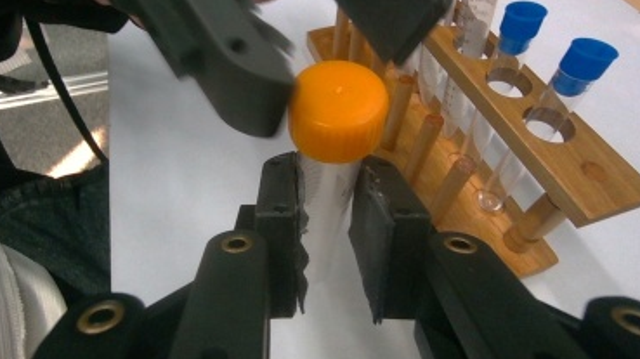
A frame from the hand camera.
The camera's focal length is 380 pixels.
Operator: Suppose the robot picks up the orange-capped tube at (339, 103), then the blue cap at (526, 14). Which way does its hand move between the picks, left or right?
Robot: right
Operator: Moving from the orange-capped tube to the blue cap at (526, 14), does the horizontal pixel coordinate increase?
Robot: yes
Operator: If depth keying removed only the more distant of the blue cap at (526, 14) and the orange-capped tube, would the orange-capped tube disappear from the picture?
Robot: no
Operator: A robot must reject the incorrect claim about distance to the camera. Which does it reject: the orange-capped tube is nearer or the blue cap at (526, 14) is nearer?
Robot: the blue cap is nearer
